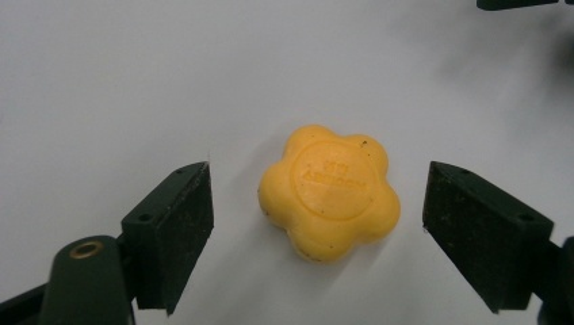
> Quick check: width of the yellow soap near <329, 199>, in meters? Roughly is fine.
roughly 0.06 meters
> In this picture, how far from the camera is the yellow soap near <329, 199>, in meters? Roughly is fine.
roughly 0.12 meters
